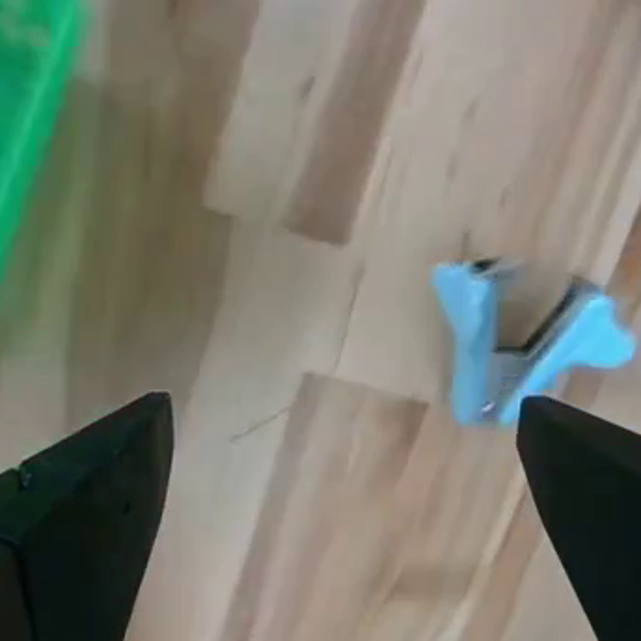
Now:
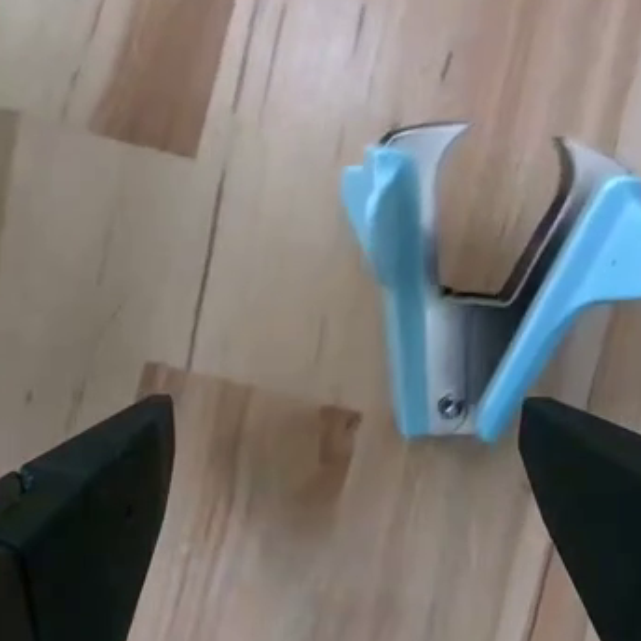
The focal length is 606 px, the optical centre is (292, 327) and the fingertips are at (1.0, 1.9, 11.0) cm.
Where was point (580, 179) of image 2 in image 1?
[576, 300]
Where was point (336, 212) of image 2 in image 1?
[430, 290]
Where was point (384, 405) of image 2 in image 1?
[444, 400]
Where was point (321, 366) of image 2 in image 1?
[409, 376]
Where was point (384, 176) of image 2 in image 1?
[476, 301]
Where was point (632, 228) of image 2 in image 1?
[602, 330]
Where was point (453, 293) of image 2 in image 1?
[497, 350]
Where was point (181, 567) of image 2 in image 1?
[310, 497]
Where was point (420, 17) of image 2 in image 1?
[490, 169]
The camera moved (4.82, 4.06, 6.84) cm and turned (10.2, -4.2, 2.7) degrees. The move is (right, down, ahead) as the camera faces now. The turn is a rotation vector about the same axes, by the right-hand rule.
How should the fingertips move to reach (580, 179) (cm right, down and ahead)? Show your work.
In image 1: (576, 300)
Lens distortion: small
Without the rotation = (576, 300) rotated by (-10.2, 4.2, -2.7) degrees = (635, 394)
Disparity in y = 394 − 179 = 215 px
Pixels from centre = 394 − 327 = 67 px
Depth = (focal length × move down − pixels from centre × move ahead) / disparity = (606 × 4.06 − 67 × 6.84) / 215 = (2460.36 − 458.28) / 215 = 2002.08 / 215 = 9.3 cm
Right of the camera = (x − centre x) × depth / focal length = (580 − 292) × 9.3 / 606 = 4.4 cm
Down from the camera = (y − centre y) × depth / focal length = (179 − 327) × 9.3 / 606 = -2.3 cm
From the fingertips = (right, down, depth) − fingertips = (4.4, -2.3, 9.3) − (1.0, 1.9, 11.0) = (3.4, -4.2, -1.7) cm
Between the fingers? no
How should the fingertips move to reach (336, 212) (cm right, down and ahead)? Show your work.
In image 1: (430, 290)
Lens distortion: small
Without the rotation = (430, 290) rotated by (-10.2, 4.2, -2.7) degrees = (479, 391)
Disparity in y = 391 − 212 = 179 px
Pixels from centre = 391 − 327 = 64 px
Depth = (focal length × move down − pixels from centre × move ahead) / disparity = (606 × 4.06 − 64 × 6.84) / 179 = (2460.36 − 437.76) / 179 = 2022.6 / 179 = 11.3 cm
Right of the camera = (x − centre x) × depth / focal length = (336 − 292) × 11.3 / 606 = 0.8 cm
Down from the camera = (y − centre y) × depth / focal length = (212 − 327) × 11.3 / 606 = -2.1 cm
From the fingertips = (right, down, depth) − fingertips = (0.8, -2.1, 11.3) − (1.0, 1.9, 11.0) = (-0.2, -4.0, 0.3) cm
Between the fingers? no
